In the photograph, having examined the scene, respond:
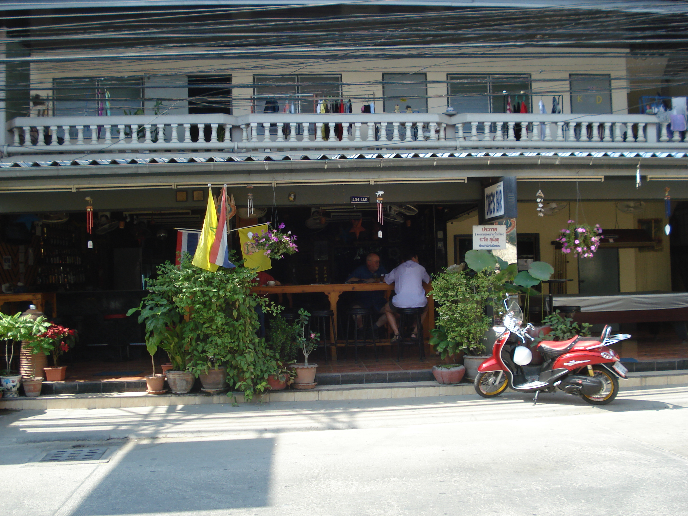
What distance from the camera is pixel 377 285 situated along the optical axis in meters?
9.25

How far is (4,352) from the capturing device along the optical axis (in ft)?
28.8

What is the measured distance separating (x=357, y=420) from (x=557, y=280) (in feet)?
17.9

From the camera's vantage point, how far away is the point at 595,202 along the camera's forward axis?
11.6 meters

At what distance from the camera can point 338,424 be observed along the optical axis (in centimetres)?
607

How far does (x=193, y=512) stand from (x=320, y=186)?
19.9 feet

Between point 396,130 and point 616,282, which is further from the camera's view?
point 616,282

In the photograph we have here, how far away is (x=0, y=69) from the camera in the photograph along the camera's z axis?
30.1 feet

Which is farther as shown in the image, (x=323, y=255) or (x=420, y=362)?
(x=323, y=255)

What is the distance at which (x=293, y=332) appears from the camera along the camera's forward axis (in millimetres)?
7539

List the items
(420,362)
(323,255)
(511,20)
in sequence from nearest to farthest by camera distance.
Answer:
(420,362)
(511,20)
(323,255)

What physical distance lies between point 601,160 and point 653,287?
6.99 m

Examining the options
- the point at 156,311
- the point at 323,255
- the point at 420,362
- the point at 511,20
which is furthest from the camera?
the point at 323,255

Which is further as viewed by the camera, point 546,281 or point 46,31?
point 46,31

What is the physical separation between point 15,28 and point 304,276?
7690 mm

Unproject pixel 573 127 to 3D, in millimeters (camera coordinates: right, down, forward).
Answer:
(4341, -2476, 9477)

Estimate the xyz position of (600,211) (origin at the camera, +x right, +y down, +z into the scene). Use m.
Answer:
(6.50, -1.19, 12.66)

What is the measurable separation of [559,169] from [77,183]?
7370 mm

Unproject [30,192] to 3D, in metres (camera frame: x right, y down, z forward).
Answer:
(-5.25, -1.09, 8.40)

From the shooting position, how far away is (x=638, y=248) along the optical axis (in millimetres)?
12852

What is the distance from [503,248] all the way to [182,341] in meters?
5.06

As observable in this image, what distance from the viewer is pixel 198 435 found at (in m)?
5.86

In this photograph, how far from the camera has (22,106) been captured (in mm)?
9398
